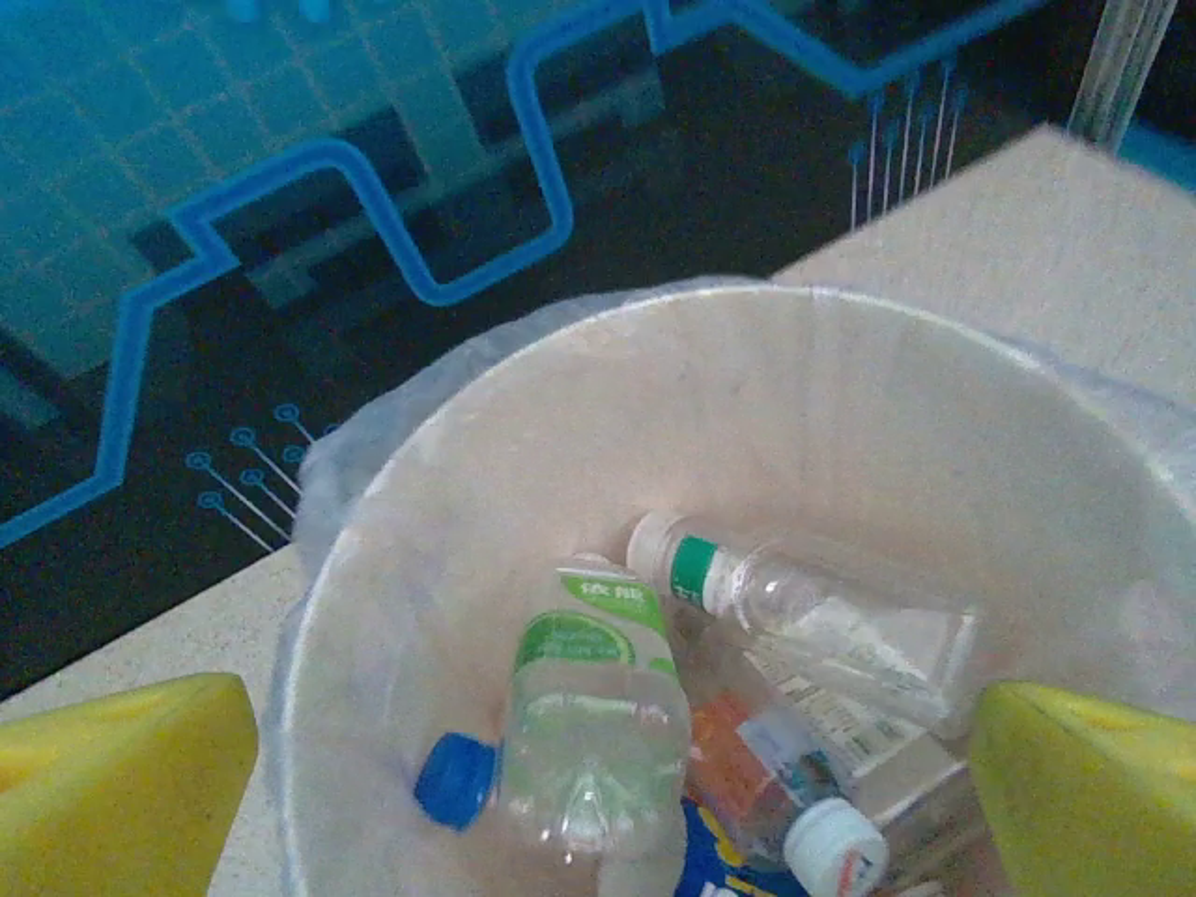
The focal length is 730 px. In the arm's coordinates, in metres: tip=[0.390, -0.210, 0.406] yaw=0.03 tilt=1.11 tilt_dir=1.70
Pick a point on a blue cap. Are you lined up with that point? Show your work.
Blue cap: at (455, 783)
Going straight down, the gripper lands at: (731, 882)
Gap right in the picture ≈ -0.088 m
Gap up in the picture ≈ 0.026 m
Picture right, in the arm's axes = (cos(yaw), sin(yaw)) = (cos(0.03), sin(0.03)) = (1.000, 0.030)
Picture up, in the arm's axes = (-sin(yaw), cos(yaw)) = (-0.030, 1.000)
Move = gap right × picture right + gap up × picture up = -0.088 × (1.000, 0.030) + 0.026 × (-0.030, 1.000) = (-0.089, 0.023) m
New position = tip + move = (0.390, -0.210) + (-0.089, 0.023) = (0.301, -0.187) m
Length of the move = √((-0.089)² + 0.023²) = 0.092 m
Lined up (within 0.02 m)? 0.092 ≥ 0.02, so no
